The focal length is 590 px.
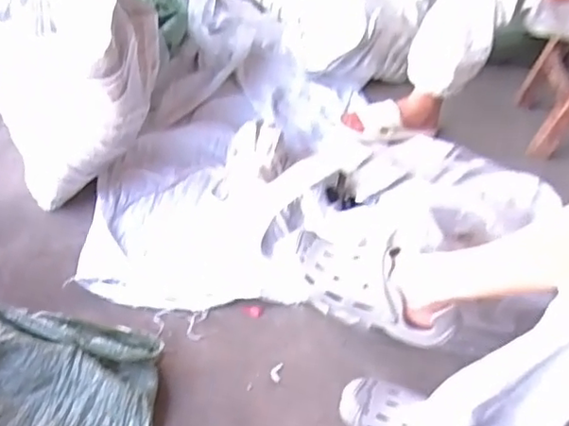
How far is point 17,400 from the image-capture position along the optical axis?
0.834 meters

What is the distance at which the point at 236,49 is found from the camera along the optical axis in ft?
5.953

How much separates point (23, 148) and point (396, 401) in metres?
0.880

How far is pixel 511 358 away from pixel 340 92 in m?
1.210

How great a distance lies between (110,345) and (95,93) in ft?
1.710

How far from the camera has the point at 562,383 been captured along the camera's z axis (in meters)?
0.700

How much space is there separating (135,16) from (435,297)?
85.9 centimetres

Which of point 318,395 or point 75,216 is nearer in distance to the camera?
point 318,395

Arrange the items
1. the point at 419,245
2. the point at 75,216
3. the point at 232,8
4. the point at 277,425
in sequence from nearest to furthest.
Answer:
the point at 277,425 < the point at 419,245 < the point at 75,216 < the point at 232,8

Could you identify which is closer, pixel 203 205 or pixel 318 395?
pixel 318 395

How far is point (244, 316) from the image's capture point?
42.58 inches

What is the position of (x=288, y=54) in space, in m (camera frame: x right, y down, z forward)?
(-0.001, -0.463, 1.811)

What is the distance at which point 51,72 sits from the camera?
117.1 centimetres

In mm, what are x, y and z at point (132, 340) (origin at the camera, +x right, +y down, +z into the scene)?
(-250, 211, 939)

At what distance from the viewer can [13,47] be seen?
1171 mm

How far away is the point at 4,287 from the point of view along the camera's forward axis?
100.5 centimetres

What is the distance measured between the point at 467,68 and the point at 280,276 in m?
0.722

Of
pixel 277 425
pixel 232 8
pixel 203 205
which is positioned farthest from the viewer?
pixel 232 8

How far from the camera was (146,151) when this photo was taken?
1.392 m

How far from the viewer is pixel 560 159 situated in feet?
6.115

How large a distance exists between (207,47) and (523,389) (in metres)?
1.320

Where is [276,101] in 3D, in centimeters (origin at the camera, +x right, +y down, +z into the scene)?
(-3.4, -30.8, 170.3)

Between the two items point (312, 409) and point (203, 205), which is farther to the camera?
point (203, 205)
